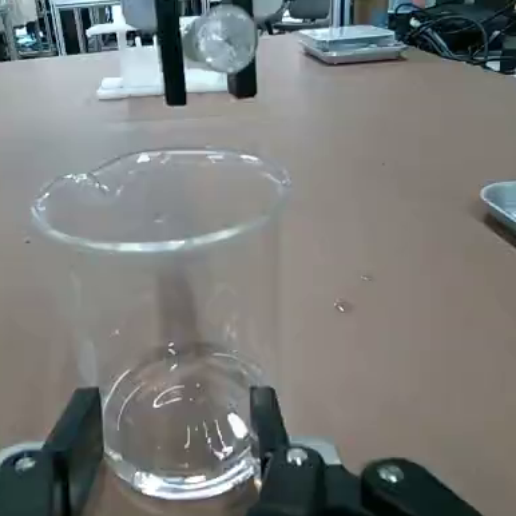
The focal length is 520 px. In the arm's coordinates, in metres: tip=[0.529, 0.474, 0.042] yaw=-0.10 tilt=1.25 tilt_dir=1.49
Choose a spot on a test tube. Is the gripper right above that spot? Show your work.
Test tube: pixel (221, 38)
Spot straight below the gripper: (188, 480)
Error right in the image ≈ 0.020 m
Error up in the image ≈ 0.137 m
Image right, in the arm's axes = (cos(yaw), sin(yaw)) = (cos(-0.10), sin(-0.10)) = (0.995, -0.100)
Image up, in the arm's axes = (-sin(yaw), cos(yaw)) = (0.100, 0.995)
Move = error right × image right + error up × image up = 0.020 × (0.995, -0.100) + 0.137 × (0.100, 0.995) = (0.034, 0.134) m
Goal = tip + move = (0.529, 0.474) + (0.034, 0.134) = (0.563, 0.608) m
Distance to move = √(0.034² + 0.134²) = 0.138 m
Lined up (within 0.02 m)? 0.138 ≥ 0.02, so no
